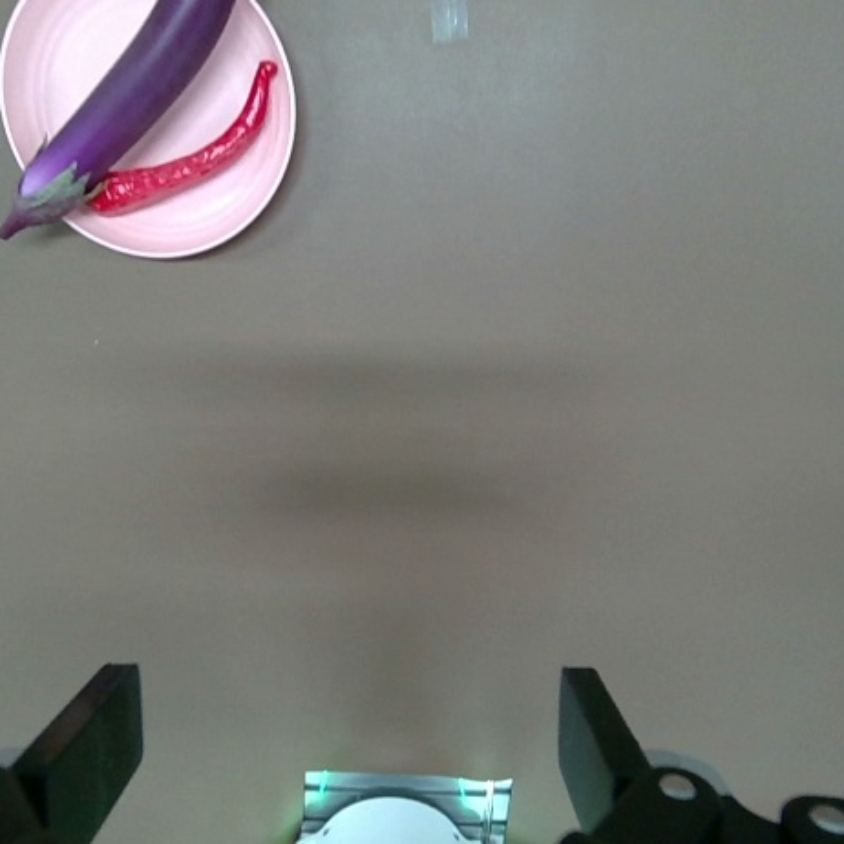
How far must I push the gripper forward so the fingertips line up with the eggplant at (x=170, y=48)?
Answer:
Around 29.9cm to go.
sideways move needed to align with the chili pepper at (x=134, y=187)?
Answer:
Roughly 17.3cm left.
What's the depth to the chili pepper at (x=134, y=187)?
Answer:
Looks like 48.8cm.
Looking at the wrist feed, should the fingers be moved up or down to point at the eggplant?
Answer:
Up, as the camera sees it.
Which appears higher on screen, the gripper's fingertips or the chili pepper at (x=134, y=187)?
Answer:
In the photo, the chili pepper at (x=134, y=187) appears higher than the gripper's fingertips.
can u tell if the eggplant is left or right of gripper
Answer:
Pretty sure it's left.
